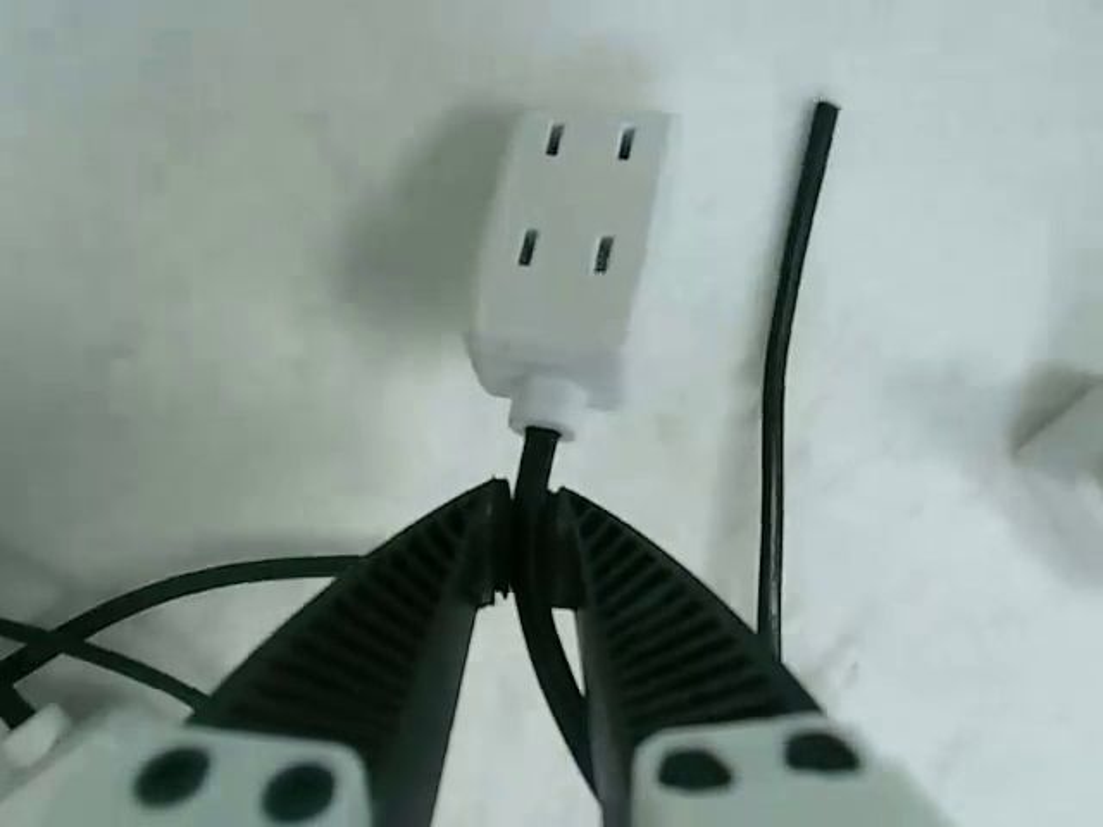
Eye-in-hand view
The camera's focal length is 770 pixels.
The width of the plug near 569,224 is 2.7 centimetres.
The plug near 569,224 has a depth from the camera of 13.0 centimetres.
